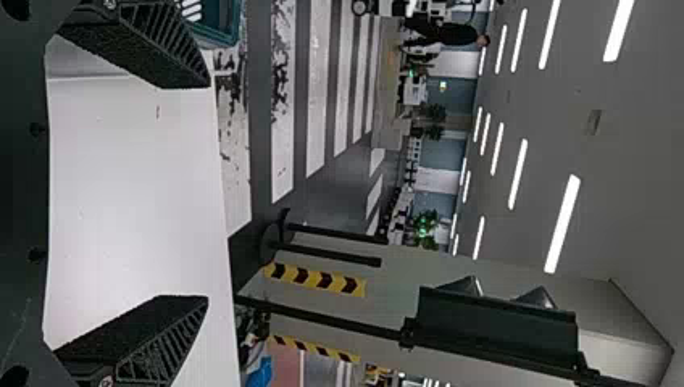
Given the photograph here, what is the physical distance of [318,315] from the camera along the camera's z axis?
5.876ft

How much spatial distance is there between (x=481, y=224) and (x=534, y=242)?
3884mm

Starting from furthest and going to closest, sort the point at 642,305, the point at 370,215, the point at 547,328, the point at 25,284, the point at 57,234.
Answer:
the point at 370,215
the point at 642,305
the point at 547,328
the point at 57,234
the point at 25,284

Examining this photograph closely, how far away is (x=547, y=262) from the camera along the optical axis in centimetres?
410.1

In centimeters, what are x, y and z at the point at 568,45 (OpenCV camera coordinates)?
(295.9, -191.0, 452.8)

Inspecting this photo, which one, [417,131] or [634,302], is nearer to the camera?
[634,302]

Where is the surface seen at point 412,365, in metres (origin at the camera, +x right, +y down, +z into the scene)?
(0.518, 1.285, 2.575)

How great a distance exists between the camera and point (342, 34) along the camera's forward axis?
3.88 m

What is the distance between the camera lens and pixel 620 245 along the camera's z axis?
2769 millimetres

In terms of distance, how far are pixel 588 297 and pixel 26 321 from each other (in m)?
3.19

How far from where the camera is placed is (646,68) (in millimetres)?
2776

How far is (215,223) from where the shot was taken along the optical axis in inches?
26.10

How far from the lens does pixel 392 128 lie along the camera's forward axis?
24.590 feet

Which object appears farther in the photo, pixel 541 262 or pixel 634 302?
pixel 541 262

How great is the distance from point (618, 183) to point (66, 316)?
12.002ft

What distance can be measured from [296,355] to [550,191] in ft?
12.04

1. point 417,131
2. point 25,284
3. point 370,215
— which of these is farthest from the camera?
point 417,131

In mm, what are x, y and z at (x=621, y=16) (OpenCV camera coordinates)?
(2606, -1633, 3232)

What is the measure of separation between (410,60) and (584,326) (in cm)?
836.1

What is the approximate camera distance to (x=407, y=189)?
42.433ft

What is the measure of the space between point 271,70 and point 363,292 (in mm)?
1705

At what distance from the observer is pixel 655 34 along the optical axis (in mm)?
2729

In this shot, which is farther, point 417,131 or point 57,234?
point 417,131
